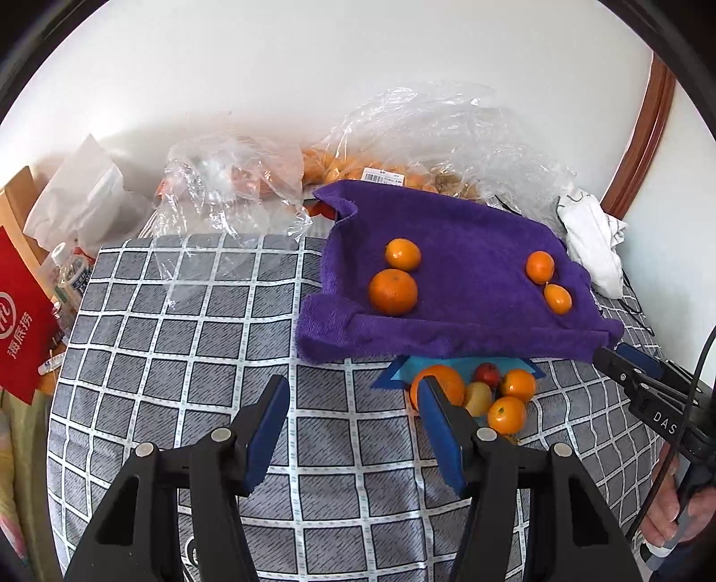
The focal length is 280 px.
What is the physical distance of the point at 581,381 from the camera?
0.220 metres

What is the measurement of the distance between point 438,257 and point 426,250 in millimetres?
15

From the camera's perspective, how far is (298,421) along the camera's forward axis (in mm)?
170

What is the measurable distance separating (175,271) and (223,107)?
0.299 m

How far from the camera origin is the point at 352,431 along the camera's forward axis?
176 millimetres

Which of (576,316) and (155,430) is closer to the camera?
(155,430)

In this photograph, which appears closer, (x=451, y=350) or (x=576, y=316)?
(x=451, y=350)

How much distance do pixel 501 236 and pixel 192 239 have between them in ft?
1.293

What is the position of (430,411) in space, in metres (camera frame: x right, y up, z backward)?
(0.028, -0.037, -0.095)

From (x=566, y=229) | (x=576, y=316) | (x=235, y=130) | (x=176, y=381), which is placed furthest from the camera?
(x=566, y=229)

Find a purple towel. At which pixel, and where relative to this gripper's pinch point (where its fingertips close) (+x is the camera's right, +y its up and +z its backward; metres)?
(470, 314), offset (0.113, 0.032, -0.119)

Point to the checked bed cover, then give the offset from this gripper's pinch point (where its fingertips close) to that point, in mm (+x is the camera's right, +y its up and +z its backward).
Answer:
(188, 340), offset (-135, 10, -66)

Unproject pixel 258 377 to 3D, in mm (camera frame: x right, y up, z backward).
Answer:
(-70, -49, -191)

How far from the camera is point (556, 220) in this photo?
40.3cm

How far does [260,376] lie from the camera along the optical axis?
0.627 ft

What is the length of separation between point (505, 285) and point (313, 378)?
0.236 meters

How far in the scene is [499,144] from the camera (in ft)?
1.147

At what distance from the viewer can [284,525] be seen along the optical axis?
5.10 inches

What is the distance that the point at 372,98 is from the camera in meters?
0.332
